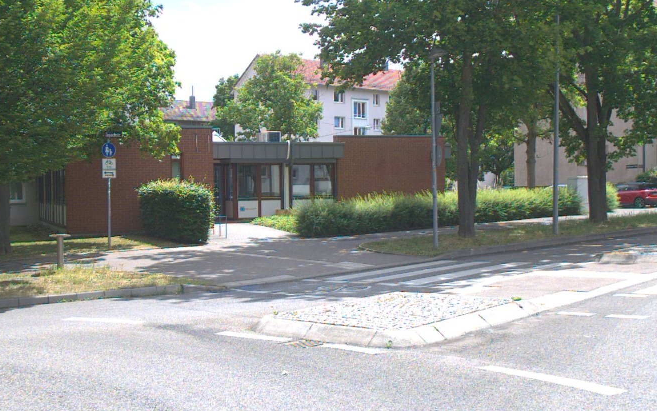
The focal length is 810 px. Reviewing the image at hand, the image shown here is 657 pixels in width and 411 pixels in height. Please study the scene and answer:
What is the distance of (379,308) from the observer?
10.9m

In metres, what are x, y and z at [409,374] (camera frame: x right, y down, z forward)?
(0.72, 1.44, 7.32)

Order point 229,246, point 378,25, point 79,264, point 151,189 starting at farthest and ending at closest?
point 151,189, point 229,246, point 378,25, point 79,264

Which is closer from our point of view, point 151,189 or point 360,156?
point 151,189

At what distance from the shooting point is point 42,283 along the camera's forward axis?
16.3 metres

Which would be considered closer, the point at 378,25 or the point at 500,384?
the point at 500,384

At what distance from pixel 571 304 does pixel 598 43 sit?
625 inches

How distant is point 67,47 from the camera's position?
13810 millimetres

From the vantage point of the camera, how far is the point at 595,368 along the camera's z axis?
24.1 ft

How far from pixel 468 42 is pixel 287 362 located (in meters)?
15.2

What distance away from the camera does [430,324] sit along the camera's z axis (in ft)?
32.1

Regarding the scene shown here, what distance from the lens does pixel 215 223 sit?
30.3 metres

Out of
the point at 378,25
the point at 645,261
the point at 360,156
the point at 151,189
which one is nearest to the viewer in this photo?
the point at 645,261

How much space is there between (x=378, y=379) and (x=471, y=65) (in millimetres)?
17201

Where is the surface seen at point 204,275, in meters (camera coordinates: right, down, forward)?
(-2.79, 1.49, 17.99)

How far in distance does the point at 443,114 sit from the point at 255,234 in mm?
8021

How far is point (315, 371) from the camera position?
7601mm

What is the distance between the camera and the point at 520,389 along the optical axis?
6677mm

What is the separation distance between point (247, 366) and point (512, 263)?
1163cm

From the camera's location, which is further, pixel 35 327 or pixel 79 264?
pixel 79 264

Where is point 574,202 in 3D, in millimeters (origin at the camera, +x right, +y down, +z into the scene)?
(10851, -132, 36308)

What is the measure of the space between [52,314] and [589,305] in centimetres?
818

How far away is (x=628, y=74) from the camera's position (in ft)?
97.1
